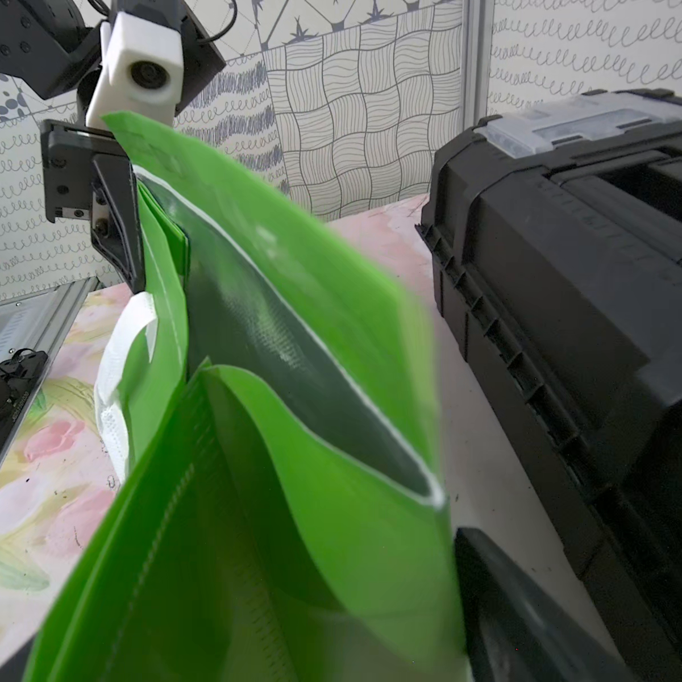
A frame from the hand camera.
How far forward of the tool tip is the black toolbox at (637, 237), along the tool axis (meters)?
0.120 m
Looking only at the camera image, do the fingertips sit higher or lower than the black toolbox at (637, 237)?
lower
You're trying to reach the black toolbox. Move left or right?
right
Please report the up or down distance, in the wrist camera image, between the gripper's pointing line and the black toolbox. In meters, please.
up 0.045 m
